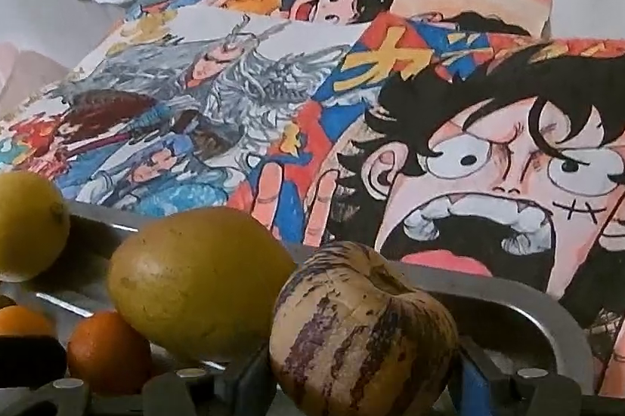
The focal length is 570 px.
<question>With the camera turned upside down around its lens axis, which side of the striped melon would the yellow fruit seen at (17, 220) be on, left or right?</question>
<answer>right</answer>
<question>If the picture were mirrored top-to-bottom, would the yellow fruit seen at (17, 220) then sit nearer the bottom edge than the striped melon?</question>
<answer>yes</answer>
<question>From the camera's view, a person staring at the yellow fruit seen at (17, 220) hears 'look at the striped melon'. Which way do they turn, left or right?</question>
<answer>right</answer>
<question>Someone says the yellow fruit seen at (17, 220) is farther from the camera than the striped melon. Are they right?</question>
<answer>yes</answer>
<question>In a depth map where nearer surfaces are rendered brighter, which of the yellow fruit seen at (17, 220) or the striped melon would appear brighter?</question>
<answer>the striped melon</answer>
